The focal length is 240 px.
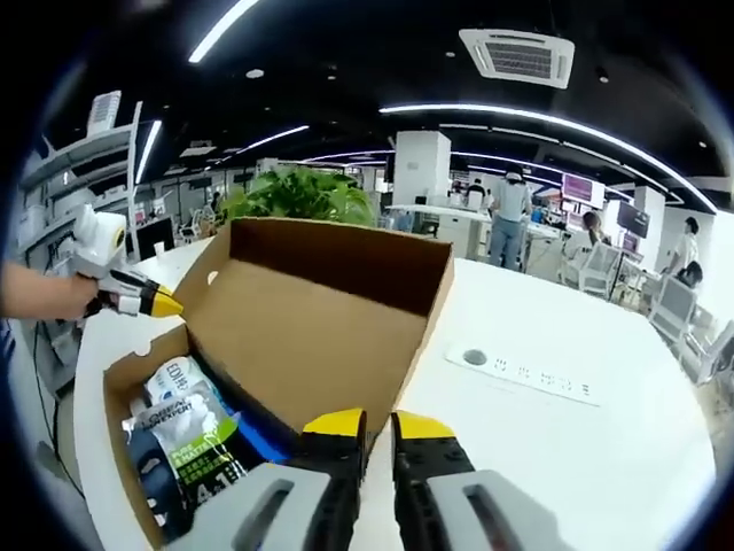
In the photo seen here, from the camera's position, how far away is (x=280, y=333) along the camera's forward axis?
0.212 m

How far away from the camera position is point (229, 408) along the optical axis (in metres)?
0.192

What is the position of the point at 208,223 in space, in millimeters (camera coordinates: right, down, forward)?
(-3419, -1509, 3833)

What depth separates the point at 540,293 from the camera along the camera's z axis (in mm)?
620

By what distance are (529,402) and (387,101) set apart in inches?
177.12

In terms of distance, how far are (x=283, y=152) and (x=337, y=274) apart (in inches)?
270.33

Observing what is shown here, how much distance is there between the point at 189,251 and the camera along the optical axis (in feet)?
3.160

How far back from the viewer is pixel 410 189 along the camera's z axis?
16.143 ft

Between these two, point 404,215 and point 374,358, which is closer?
point 374,358

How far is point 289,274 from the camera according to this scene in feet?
0.823

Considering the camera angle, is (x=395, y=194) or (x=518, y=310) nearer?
(x=518, y=310)

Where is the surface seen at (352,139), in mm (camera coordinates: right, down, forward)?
(-617, -3881, 4984)

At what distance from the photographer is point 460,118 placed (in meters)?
3.654

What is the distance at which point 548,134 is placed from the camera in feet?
10.133

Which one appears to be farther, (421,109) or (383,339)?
(421,109)

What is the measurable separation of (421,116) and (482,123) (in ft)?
4.139

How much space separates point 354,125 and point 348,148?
1184mm
